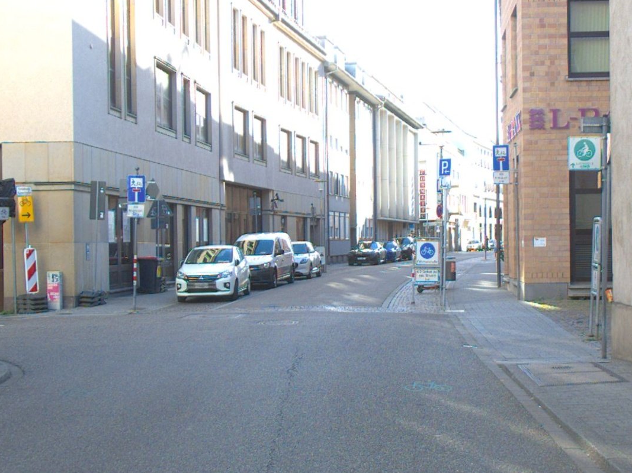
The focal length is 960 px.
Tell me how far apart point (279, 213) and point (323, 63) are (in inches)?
535

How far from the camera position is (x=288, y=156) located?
169 feet

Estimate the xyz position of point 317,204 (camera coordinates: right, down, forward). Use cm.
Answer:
(13, -182, 5658)

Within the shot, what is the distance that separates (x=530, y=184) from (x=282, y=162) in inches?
1059

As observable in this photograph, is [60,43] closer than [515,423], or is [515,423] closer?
[515,423]

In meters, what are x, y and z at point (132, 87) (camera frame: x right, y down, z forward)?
(-5.49, -4.29, 29.08)

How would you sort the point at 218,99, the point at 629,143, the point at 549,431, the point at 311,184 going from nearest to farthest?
the point at 549,431 < the point at 629,143 < the point at 218,99 < the point at 311,184

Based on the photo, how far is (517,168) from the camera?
2397cm

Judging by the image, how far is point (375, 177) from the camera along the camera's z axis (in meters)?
74.9

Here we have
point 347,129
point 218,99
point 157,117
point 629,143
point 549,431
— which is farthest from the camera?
point 347,129

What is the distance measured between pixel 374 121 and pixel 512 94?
48.8 meters

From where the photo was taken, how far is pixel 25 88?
24.4 metres

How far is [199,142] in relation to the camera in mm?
35983

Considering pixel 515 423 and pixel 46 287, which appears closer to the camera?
pixel 515 423

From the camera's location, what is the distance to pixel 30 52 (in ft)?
80.0

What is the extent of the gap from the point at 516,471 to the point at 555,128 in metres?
18.0

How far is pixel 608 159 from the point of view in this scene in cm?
1214

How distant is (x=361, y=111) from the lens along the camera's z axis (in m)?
70.1

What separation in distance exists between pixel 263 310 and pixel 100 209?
18.3ft

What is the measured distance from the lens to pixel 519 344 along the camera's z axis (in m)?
14.2

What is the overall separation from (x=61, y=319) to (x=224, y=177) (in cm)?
1938

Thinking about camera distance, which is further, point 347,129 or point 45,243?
point 347,129

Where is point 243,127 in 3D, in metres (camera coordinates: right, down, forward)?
(-3.22, -4.67, 43.12)
